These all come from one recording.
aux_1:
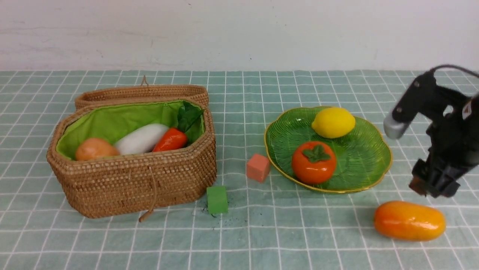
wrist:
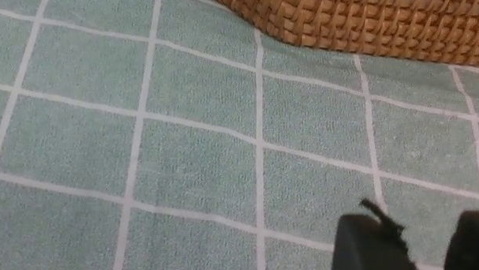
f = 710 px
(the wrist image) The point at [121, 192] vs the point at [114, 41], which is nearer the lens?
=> point at [121, 192]
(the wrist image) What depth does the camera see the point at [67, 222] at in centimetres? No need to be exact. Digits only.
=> 23
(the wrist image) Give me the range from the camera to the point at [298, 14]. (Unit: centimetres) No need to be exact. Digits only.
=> 31
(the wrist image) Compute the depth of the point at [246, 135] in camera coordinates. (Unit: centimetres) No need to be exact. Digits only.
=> 28
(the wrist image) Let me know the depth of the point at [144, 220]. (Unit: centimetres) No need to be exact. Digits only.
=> 24
